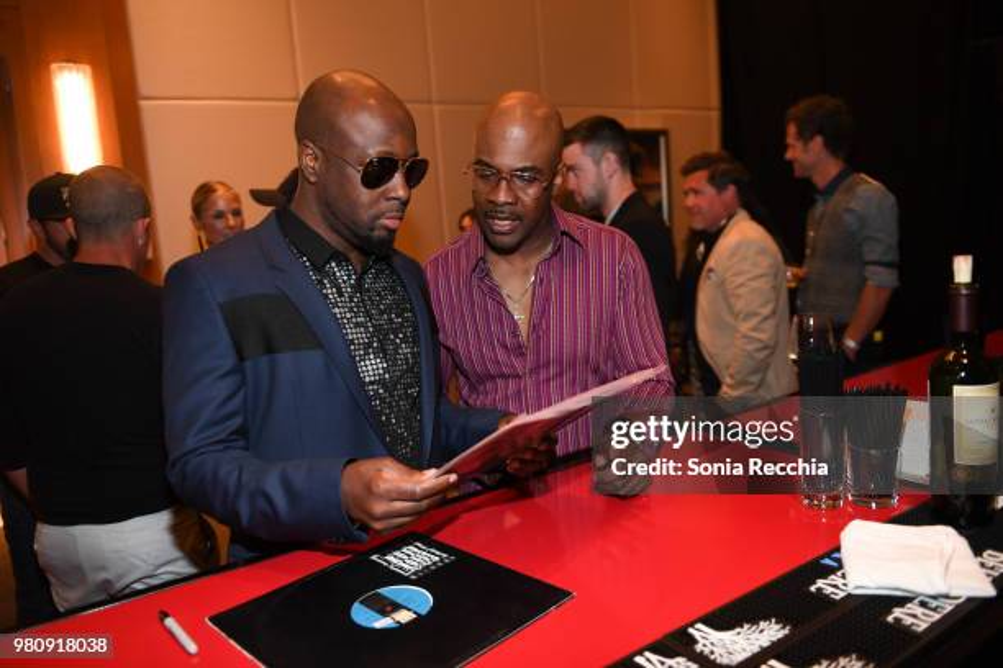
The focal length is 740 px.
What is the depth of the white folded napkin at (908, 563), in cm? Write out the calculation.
Endpoints: (841, 563), (984, 569)
True size ≈ 21.0 cm
Size in the image = √((984 - 841)² + (569 - 563)²) = 143 px
Depth = focal length × true size / size in the image = 740 × 21.0 / 143 = 108.7 cm
